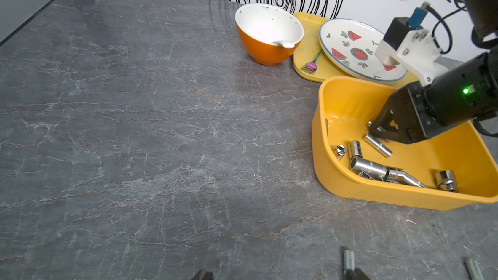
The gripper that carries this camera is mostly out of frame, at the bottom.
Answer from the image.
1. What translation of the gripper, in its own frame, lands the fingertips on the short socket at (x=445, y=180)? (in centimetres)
right: 24.9 centimetres, down: 6.3 centimetres, forward: 19.1 centimetres
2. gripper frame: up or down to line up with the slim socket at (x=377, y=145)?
down
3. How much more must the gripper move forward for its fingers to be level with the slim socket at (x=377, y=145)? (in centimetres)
around 23.2 centimetres
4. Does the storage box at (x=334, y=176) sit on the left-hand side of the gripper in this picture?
no
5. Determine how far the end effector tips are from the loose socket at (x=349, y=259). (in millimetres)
around 154 millimetres
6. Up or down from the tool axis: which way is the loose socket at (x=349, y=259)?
down
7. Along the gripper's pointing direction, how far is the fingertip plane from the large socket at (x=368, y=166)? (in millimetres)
around 181 millimetres
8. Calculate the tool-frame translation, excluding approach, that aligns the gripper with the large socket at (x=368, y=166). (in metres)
right: 0.125 metres, down: 0.038 metres
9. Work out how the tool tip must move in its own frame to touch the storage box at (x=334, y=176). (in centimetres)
right: 6.3 centimetres, down: 2.3 centimetres, forward: 13.2 centimetres
